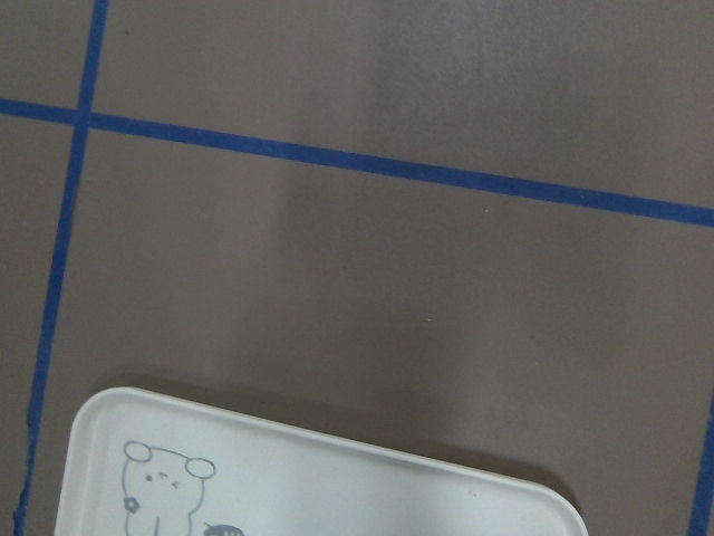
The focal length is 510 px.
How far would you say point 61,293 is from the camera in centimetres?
33.2

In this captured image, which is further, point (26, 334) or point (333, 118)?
point (26, 334)

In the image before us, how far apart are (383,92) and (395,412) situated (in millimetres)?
191

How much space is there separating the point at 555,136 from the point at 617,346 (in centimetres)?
12.5

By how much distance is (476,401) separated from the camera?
0.30 m

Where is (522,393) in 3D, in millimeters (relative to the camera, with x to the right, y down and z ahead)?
(96, 74, 298)

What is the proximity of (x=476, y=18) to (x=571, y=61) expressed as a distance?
0.06 meters

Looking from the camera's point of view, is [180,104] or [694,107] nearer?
[694,107]

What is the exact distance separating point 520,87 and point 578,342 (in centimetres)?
15.0

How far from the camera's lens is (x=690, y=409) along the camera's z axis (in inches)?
11.32

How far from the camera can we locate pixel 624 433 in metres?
0.29

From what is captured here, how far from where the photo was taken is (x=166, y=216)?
12.73 inches

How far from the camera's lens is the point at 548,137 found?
29.6 centimetres

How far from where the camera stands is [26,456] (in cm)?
33.6

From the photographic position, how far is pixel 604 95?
292mm

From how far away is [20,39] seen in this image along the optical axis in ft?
1.10

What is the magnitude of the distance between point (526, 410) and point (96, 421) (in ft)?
0.86

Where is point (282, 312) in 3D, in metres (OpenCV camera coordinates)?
(-0.046, 0.028, 0.315)

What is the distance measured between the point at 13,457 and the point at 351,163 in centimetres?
29.3

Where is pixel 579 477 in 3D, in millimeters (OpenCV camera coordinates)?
(128, 121, 295)
